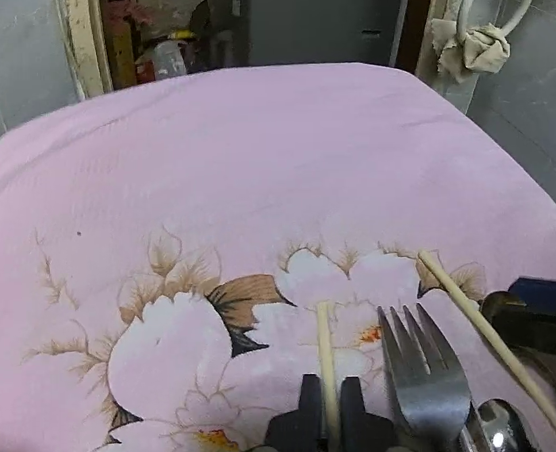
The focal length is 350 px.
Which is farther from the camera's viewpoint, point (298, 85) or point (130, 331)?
point (298, 85)

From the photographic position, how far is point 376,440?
73 millimetres

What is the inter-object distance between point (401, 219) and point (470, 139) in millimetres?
134

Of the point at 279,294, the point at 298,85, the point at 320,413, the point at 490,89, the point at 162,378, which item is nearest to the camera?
the point at 320,413

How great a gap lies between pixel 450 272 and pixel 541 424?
0.272 ft

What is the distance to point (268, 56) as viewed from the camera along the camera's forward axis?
0.941 m

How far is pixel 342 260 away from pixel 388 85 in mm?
232

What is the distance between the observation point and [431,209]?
0.185 metres

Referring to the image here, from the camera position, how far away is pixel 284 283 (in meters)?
0.144

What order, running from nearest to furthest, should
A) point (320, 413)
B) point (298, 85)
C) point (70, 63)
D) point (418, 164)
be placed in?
point (320, 413), point (418, 164), point (298, 85), point (70, 63)

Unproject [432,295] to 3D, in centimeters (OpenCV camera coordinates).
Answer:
(6.8, 2.9, 14.3)

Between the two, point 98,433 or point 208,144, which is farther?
point 208,144

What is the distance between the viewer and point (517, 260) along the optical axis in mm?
159

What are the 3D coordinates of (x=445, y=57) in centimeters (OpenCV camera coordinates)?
(31.4, -35.7, 60.2)

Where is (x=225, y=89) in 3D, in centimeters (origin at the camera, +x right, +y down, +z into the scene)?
(-4.6, -11.6, 28.4)

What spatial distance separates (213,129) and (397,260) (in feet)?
0.493

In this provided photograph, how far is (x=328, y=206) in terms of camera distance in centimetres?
18.1

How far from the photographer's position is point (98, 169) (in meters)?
0.204

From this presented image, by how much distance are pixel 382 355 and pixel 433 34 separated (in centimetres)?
71.1

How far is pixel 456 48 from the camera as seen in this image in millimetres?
570

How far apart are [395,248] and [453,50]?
0.620 m

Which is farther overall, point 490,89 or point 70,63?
point 490,89

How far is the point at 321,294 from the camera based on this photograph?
5.58 inches
